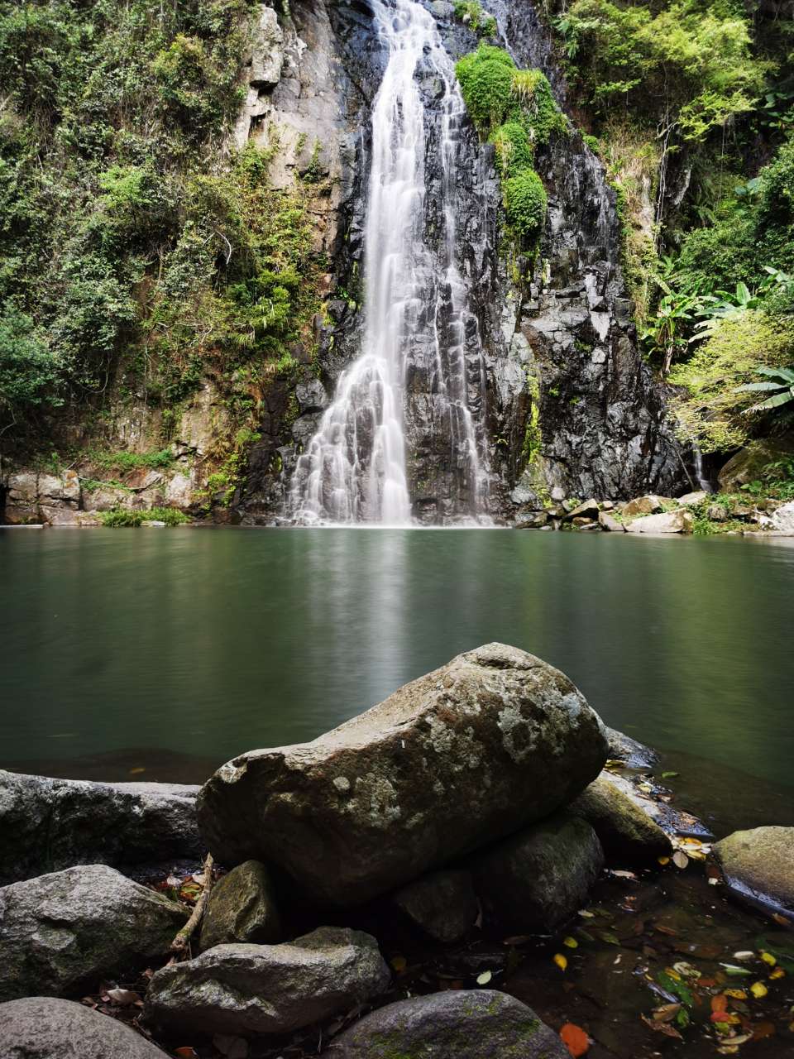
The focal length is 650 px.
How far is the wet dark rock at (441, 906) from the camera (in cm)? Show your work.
Opposite edges: (395, 906), (479, 907)
Real size ≈ 28.4 cm
Apparent size = √((479 − 395)² + (907 − 906)²) = 84 px
Depth = focal length × real size ÷ apparent size = 650 × 28.4 ÷ 84 = 219.8 cm
